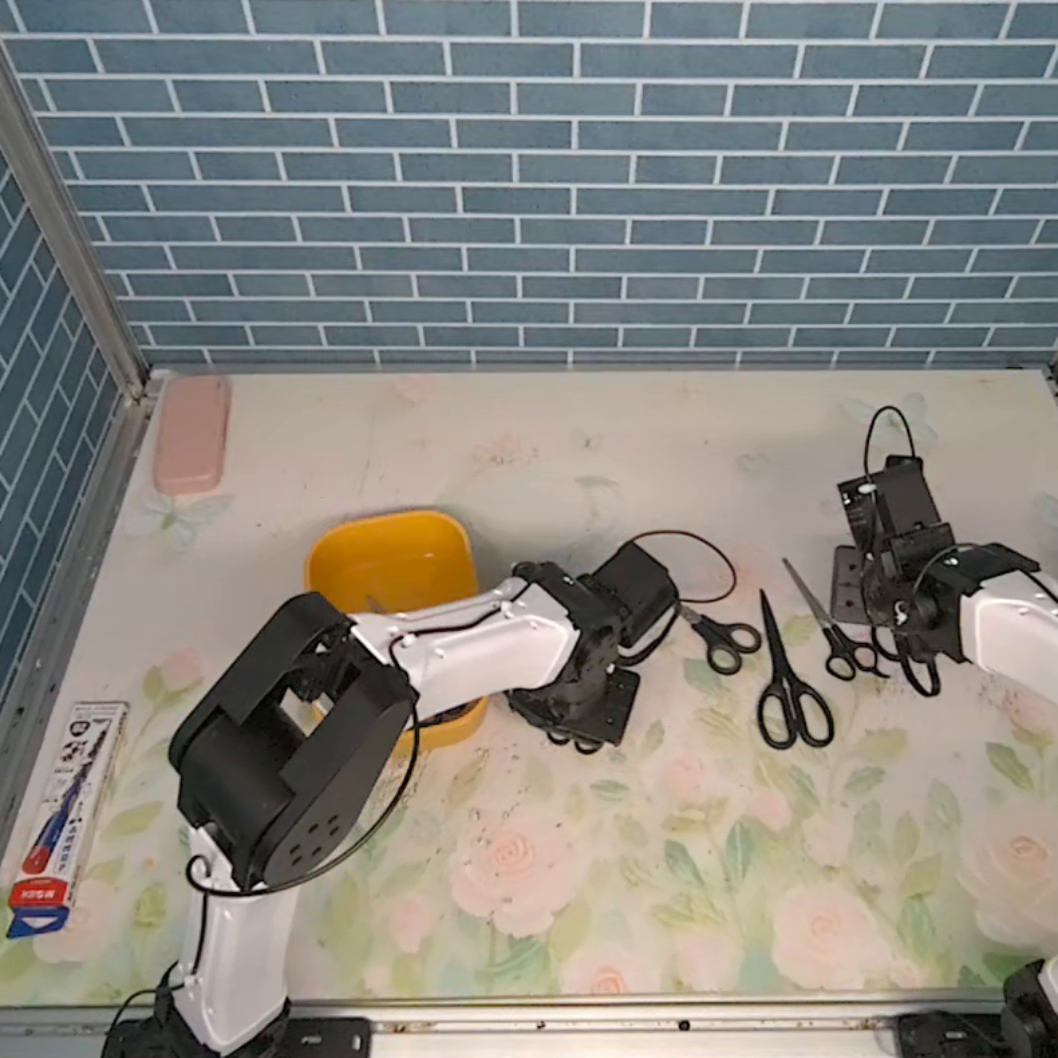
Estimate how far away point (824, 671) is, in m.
0.975
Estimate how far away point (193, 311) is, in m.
1.204
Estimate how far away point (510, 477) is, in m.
1.135
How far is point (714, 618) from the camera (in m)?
1.012
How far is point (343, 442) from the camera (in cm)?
116.7
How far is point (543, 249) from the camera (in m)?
1.131
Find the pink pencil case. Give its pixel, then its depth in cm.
(190, 437), 113.6 cm
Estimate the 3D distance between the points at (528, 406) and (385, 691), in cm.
74.5
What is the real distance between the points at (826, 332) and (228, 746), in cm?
93.0
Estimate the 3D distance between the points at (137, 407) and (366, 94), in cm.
52.7
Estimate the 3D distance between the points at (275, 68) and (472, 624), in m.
0.643
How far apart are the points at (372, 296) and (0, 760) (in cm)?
62.7
